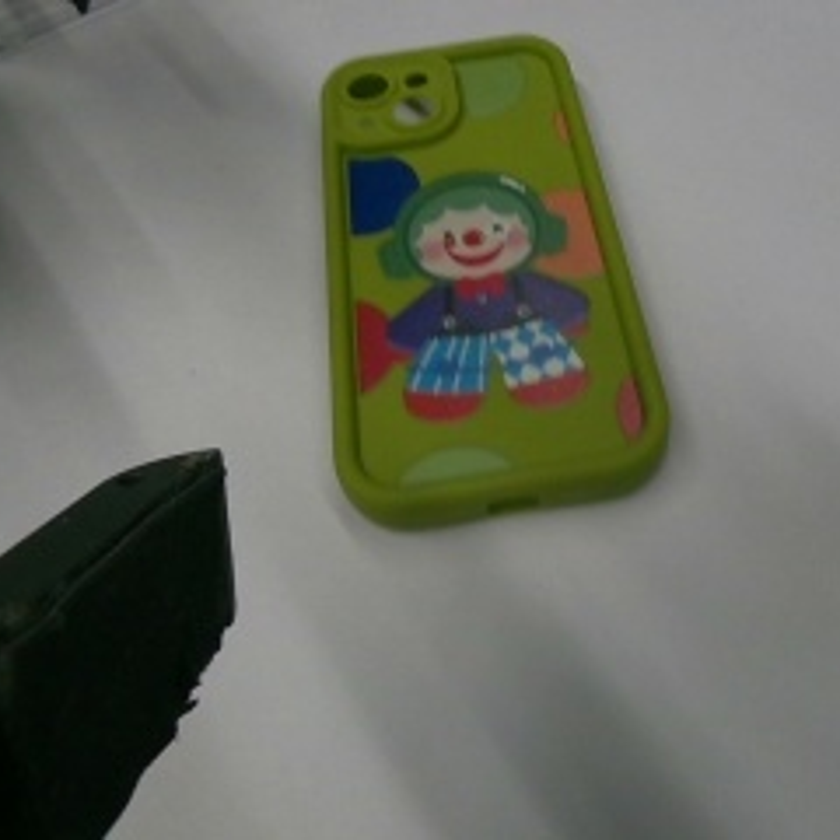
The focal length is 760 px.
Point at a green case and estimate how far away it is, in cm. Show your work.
Location: (498, 404)
Endpoints: (329, 302), (623, 258)
Apparent size = √((623 - 329)² + (302 - 258)²) = 297 px
Actual size ≈ 7.4 cm
Distance from the camera = focal length × actual size / apparent size = 760 × 7.4 / 297 = 18.9 cm
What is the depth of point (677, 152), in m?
0.222
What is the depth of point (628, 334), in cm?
17.9
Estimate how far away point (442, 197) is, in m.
0.205
